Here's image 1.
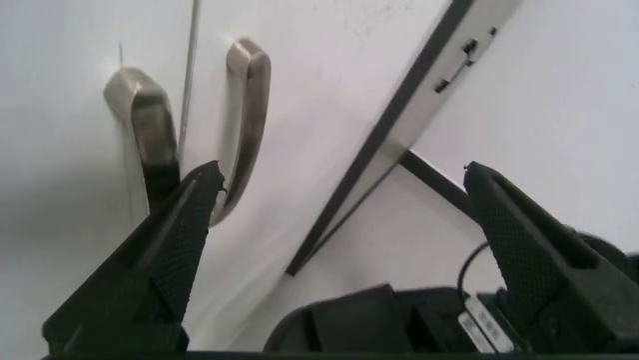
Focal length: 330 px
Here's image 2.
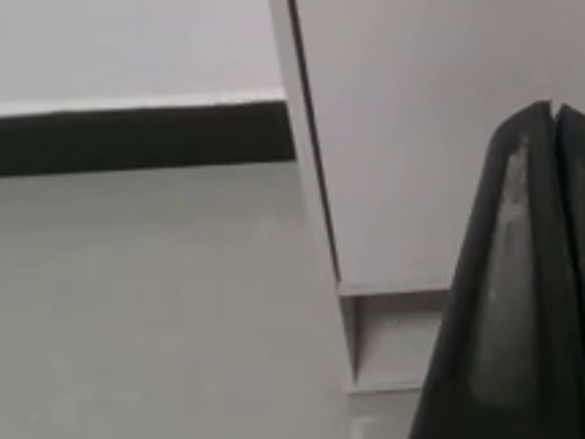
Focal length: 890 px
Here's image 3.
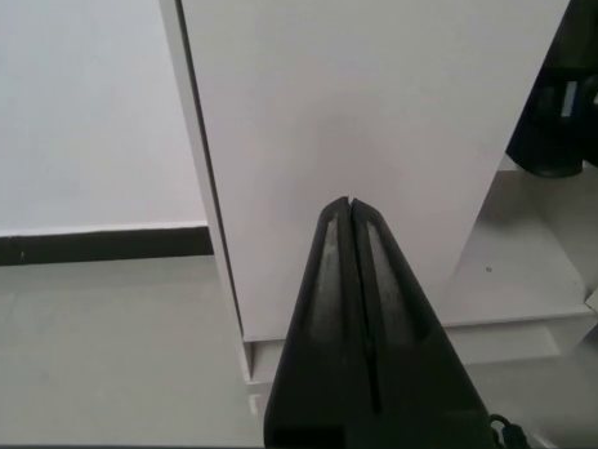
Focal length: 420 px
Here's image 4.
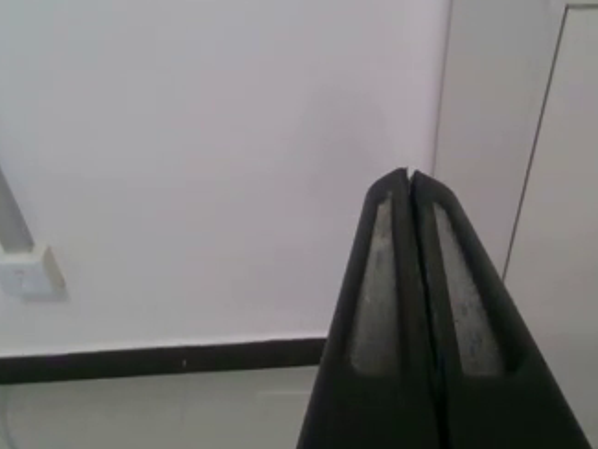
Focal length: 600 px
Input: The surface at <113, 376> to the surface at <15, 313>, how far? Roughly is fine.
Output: 18cm
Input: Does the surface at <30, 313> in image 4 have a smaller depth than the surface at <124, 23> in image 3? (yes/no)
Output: no
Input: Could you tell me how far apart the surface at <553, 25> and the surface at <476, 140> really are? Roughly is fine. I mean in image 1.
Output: 36cm
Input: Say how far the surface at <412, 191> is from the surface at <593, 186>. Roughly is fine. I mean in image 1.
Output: 54cm
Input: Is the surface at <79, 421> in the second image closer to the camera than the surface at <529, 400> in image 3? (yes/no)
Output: no
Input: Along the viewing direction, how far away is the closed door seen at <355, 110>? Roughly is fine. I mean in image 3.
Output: 28cm
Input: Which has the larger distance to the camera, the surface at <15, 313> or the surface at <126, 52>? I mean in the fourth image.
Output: the surface at <15, 313>
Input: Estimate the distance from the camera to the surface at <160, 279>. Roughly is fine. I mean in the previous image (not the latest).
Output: 68cm
